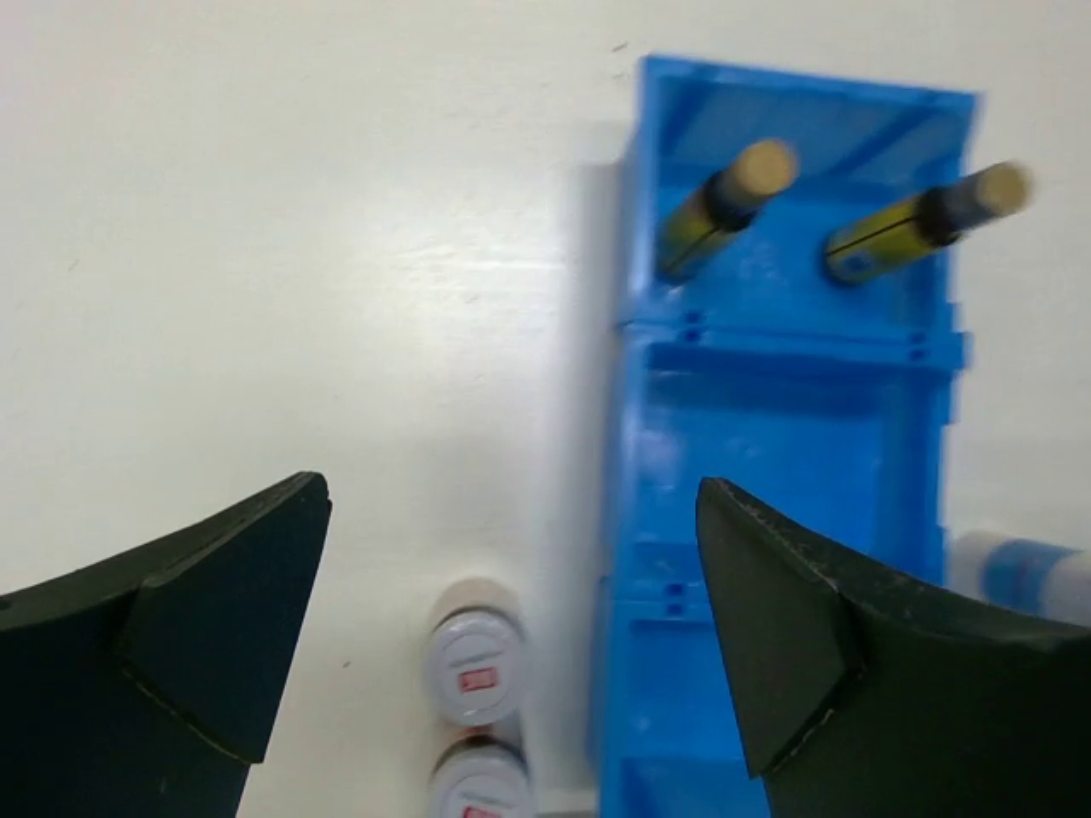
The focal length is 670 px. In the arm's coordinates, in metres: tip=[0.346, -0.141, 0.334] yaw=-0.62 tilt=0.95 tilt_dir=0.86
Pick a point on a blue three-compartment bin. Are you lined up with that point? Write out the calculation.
Blue three-compartment bin: at (759, 404)
Spot straight below the gripper: (468, 464)
Gap right in the image: about 0.209 m
Gap up in the image: about 0.044 m
Image right, in the arm's axes = (cos(yaw), sin(yaw)) = (cos(-0.62), sin(-0.62)) = (0.814, -0.581)
Image up, in the arm's axes = (-sin(yaw), cos(yaw)) = (0.581, 0.814)
Move = gap right * image right + gap up * image up = 0.209 * (0.814, -0.581) + 0.044 * (0.581, 0.814) = (0.196, -0.086) m
Goal = tip + move = (0.346, -0.141) + (0.196, -0.086) = (0.542, -0.227) m
Length of the move = sqrt(0.196^2 + (-0.086)^2) = 0.214 m
Lined up (within 0.02 m)? 0.214 >= 0.02, so no
